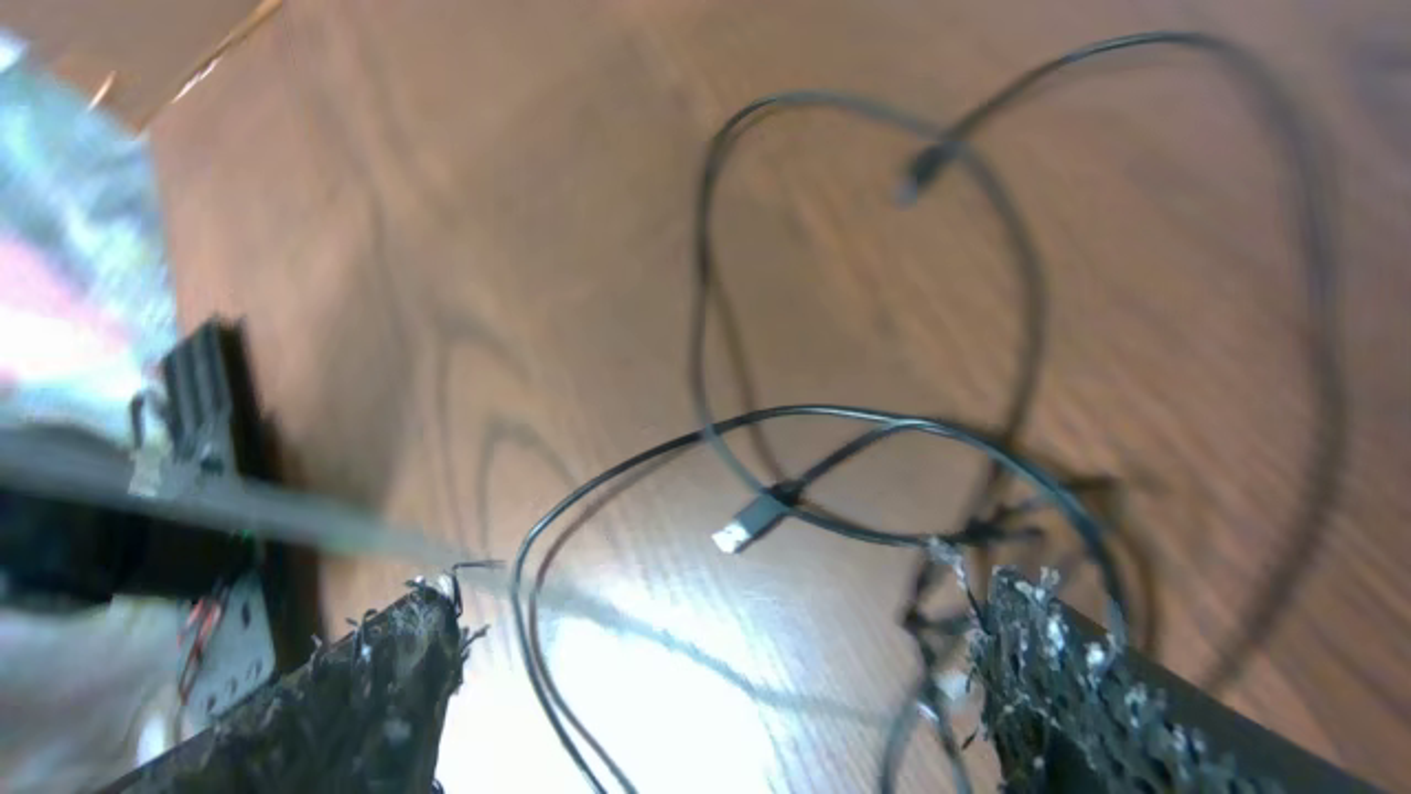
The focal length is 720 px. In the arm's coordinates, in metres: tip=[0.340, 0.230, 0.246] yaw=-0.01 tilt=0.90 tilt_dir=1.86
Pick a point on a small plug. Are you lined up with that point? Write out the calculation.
Small plug: pixel (766, 510)
Where the gripper would land, going straight down: (896, 693)
Error right in the image ≈ -0.055 m
Error up in the image ≈ 0.085 m
Image right, in the arm's axes = (cos(yaw), sin(yaw)) = (cos(-0.01), sin(-0.01)) = (1.000, -0.010)
Image up, in the arm's axes = (-sin(yaw), cos(yaw)) = (0.010, 1.000)
Move = error right × image right + error up × image up = -0.055 × (1.000, -0.010) + 0.085 × (0.010, 1.000) = (-0.054, 0.086) m
New position = tip + move = (0.340, 0.230) + (-0.054, 0.086) = (0.286, 0.316) m
Length of the move = √((-0.054)² + 0.086²) = 0.102 m
Lined up (within 0.02 m)? 0.102 ≥ 0.02, so no
